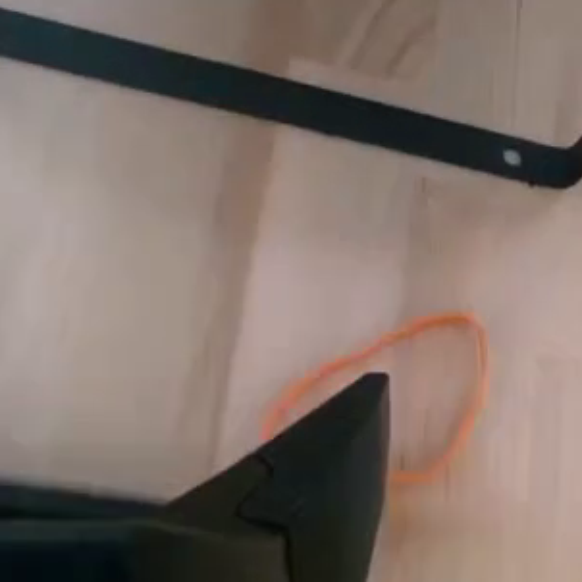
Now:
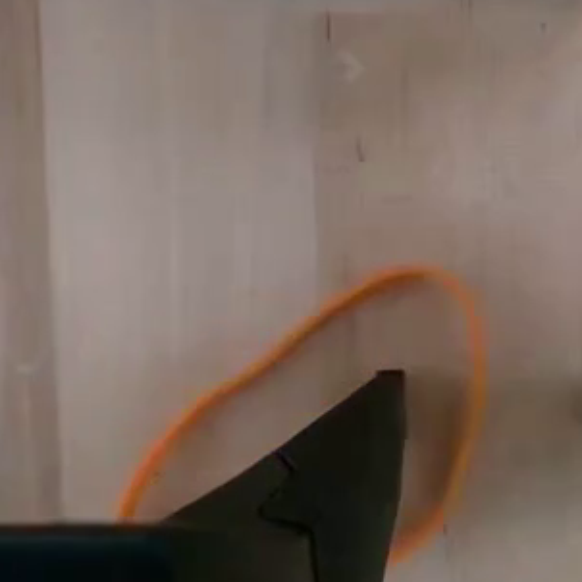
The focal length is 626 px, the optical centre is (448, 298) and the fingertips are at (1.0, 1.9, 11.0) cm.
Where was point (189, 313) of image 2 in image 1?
[322, 322]
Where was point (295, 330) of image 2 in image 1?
[382, 340]
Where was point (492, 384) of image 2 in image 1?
[490, 381]
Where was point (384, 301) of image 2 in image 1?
[433, 332]
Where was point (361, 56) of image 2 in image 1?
[438, 202]
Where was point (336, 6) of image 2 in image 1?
[428, 175]
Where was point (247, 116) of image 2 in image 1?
[374, 226]
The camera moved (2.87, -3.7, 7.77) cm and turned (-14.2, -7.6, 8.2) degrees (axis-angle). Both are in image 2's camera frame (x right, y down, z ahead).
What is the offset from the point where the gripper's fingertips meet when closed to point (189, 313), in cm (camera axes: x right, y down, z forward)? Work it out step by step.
Same point in image 1: (322, 322)
Lens distortion: small
With the camera's turn undone = (322, 322) rotated by (14.2, 7.6, -8.2) degrees = (399, 178)
Disparity in x = 399 - 189 = 210 px
Pixels from centre = 399 - 448 = -49 px
Depth = (focal length * move right - pixels from centre * move ahead) / disparity = (626 * 2.87 - (-49) * 7.77) / 210 = (1796.62 - (-380.73)) / 210 = 2177.35 / 210 = 10.4 cm
Right of the camera = (x - centre x) * depth / focal length = (189 - 448) * 10.4 / 626 = -4.3 cm
Down from the camera = (y - centre y) * depth / focal length = (313 - 298) * 10.4 / 626 = 0.2 cm
From the fingertips = (right, down, depth) - fingertips = (-4.3, 0.2, 10.4) - (1.0, 1.9, 11.0) = (-5.3, -1.7, -0.6) cm
Between the fingers? no
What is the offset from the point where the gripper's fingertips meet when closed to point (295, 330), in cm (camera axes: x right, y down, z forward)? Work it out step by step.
Same point in image 1: (382, 340)
Lens distortion: small
With the camera's turn undone = (382, 340) rotated by (14.2, 7.6, -8.2) degrees = (461, 187)
Disparity in x = 461 - 295 = 166 px
Pixels from centre = 461 - 448 = 13 px
Depth = (focal length * move right - pixels from centre * move ahead) / disparity = (626 * 2.87 - 13 * 7.77) / 166 = (1796.62 - 101.01) / 166 = 1695.61 / 166 = 10.2 cm
Right of the camera = (x - centre x) * depth / focal length = (295 - 448) * 10.2 / 626 = -2.5 cm
Down from the camera = (y - centre y) * depth / focal length = (330 - 298) * 10.2 / 626 = 0.5 cm
From the fingertips = (right, down, depth) - fingertips = (-2.5, 0.5, 10.2) - (1.0, 1.9, 11.0) = (-3.5, -1.4, -0.8) cm
Between the fingers? maybe
